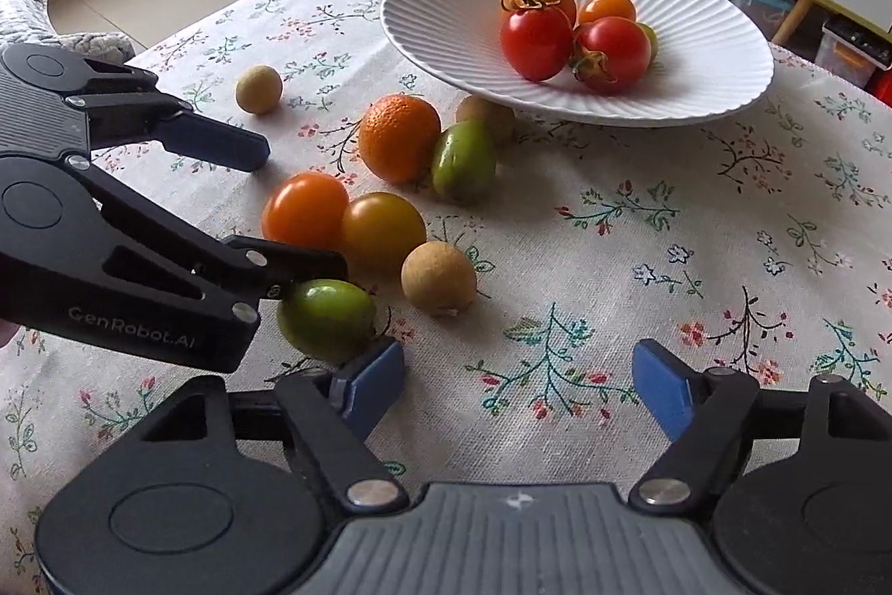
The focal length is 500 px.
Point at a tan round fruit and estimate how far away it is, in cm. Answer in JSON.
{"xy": [439, 278], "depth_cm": 15.4}
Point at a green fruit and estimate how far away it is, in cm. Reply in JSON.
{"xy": [464, 155], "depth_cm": 18.6}
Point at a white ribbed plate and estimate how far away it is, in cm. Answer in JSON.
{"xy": [711, 68], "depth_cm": 23.6}
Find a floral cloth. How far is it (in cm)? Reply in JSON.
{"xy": [788, 239], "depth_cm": 20.3}
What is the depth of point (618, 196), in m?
0.208
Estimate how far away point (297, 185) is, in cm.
16.6
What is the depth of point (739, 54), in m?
0.236
